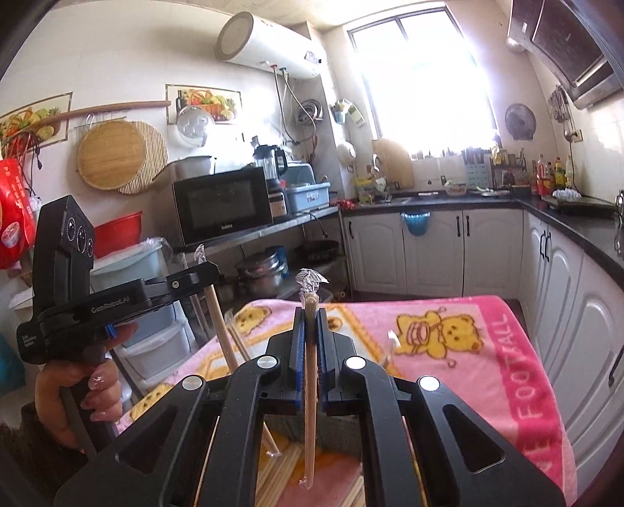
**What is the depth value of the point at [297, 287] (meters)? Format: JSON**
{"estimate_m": 1.309}

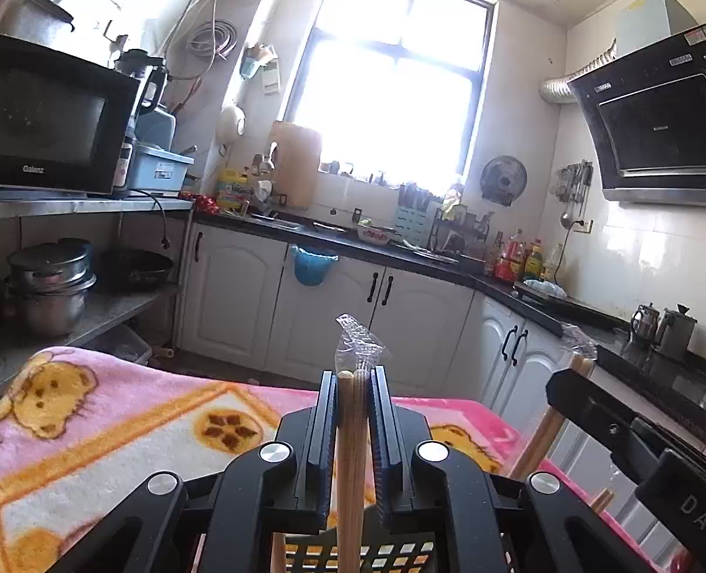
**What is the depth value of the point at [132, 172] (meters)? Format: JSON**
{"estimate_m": 0.949}

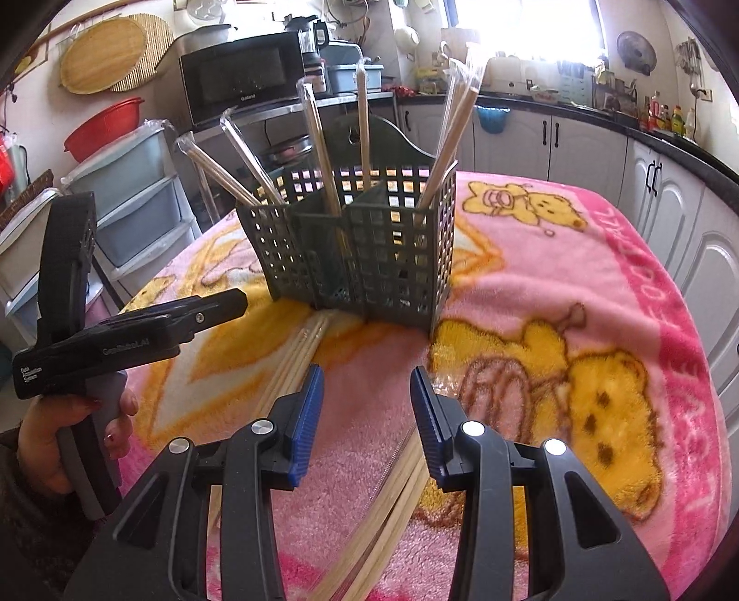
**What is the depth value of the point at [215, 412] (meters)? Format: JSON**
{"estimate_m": 0.193}

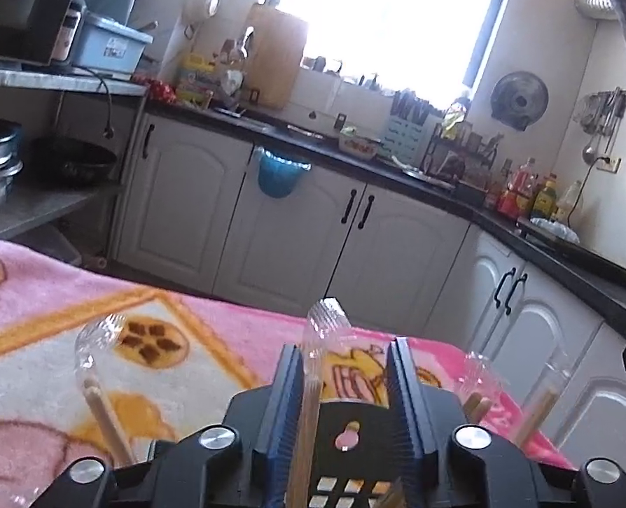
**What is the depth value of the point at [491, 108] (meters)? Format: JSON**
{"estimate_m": 1.898}

